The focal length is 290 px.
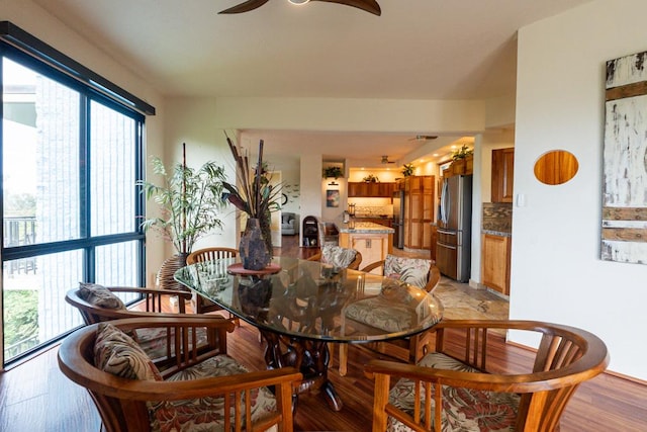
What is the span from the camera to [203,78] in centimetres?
328

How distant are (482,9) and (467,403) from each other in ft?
8.24

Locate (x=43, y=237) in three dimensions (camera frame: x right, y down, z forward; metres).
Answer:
(-2.25, 0.17, 2.32)

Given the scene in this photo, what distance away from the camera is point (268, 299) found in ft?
5.18

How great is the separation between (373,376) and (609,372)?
7.16 feet

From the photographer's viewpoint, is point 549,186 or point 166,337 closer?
point 166,337

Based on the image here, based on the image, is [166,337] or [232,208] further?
[232,208]

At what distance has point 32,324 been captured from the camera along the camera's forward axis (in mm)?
2268

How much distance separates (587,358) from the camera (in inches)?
32.4

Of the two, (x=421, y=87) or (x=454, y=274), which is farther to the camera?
(x=454, y=274)

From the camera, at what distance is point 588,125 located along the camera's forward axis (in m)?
2.12

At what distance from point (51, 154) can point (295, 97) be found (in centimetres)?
259

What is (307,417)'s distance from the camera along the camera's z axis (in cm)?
155

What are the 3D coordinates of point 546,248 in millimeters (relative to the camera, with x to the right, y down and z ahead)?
(1787, 259, 2311)

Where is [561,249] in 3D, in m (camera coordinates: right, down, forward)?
(1.85, 0.26, 2.24)

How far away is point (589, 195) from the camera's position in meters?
2.11

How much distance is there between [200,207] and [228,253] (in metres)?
0.80

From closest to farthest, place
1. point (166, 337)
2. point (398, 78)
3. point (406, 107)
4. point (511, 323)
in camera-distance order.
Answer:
point (511, 323) < point (166, 337) < point (398, 78) < point (406, 107)

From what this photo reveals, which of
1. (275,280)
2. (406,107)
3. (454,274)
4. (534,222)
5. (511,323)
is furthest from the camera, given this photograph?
(454,274)

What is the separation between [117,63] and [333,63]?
7.25 feet

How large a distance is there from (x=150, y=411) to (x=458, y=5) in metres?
2.86

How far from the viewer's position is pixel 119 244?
3238 mm

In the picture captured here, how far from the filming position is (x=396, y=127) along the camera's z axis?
3.88 m
